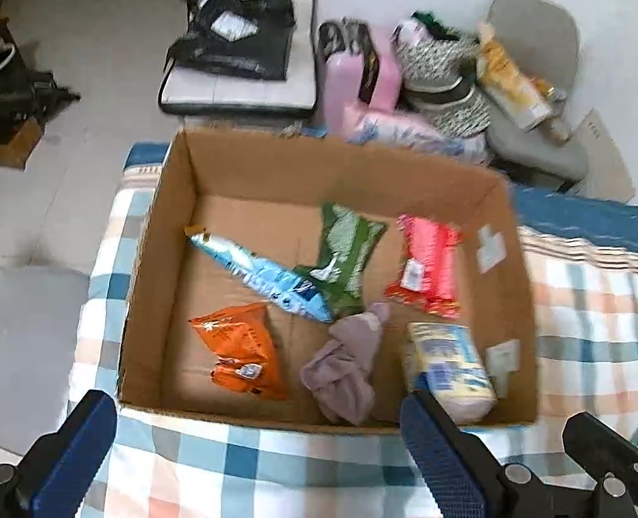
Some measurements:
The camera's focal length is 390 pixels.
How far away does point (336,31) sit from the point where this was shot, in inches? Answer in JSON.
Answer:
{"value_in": 41.4}
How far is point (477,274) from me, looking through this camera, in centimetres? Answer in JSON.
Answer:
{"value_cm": 41.5}
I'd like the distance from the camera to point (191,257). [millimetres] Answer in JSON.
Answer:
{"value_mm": 390}
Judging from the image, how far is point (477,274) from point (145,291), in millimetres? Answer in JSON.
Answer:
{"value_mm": 344}
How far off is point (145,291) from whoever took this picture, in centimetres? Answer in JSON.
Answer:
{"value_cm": 28.5}
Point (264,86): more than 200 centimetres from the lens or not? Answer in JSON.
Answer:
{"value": false}
